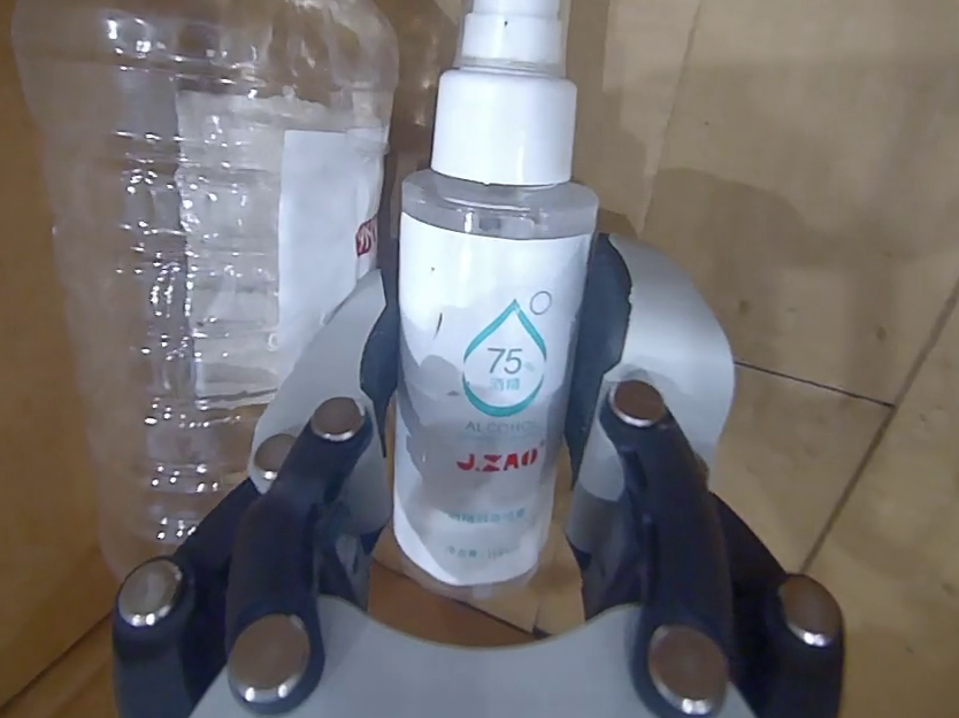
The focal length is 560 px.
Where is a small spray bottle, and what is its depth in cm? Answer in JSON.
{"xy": [493, 228], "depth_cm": 9.6}
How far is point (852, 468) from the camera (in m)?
0.11
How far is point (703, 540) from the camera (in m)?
0.07
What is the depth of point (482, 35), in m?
0.10
